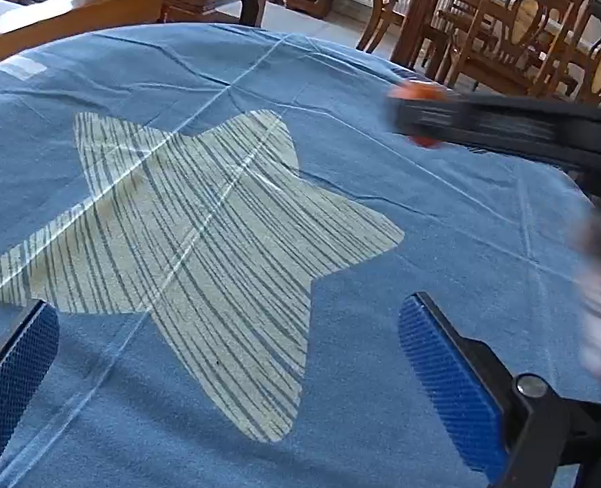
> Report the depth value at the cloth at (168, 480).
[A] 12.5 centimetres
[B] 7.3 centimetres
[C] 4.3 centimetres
A
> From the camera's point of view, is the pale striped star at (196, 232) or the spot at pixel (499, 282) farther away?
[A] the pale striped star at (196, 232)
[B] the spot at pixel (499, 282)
B
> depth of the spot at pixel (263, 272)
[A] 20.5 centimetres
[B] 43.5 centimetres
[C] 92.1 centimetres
A
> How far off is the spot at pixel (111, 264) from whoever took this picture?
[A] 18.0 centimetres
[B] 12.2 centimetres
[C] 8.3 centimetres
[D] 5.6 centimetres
A
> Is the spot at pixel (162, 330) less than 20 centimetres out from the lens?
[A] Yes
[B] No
A
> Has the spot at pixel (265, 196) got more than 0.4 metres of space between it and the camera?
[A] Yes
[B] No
B
